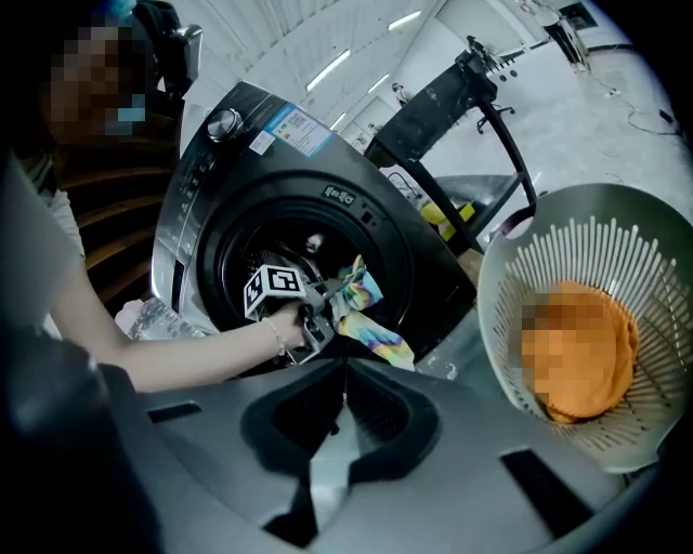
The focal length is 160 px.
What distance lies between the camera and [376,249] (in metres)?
0.332

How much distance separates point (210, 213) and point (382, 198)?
0.328 meters

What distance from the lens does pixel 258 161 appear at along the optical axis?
221mm

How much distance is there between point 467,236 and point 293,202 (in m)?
0.639

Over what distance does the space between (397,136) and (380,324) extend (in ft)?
1.763

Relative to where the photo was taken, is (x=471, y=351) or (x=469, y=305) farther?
(x=469, y=305)

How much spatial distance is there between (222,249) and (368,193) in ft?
1.017

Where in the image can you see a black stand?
[455, 103]

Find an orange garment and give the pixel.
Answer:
[579,346]

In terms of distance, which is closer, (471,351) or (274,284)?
(274,284)

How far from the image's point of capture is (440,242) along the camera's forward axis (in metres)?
0.346

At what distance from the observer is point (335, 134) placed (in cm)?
23.0

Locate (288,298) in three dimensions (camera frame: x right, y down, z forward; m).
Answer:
(-0.104, 0.035, 0.266)

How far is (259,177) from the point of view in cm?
23.3

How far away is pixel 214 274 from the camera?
29.5cm

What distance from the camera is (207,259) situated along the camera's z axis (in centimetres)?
27.8

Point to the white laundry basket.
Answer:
(606,265)

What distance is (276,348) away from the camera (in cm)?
22.0

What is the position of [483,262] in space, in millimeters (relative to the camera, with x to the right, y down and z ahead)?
(198, -22, 202)

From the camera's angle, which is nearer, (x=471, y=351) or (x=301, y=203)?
(x=301, y=203)
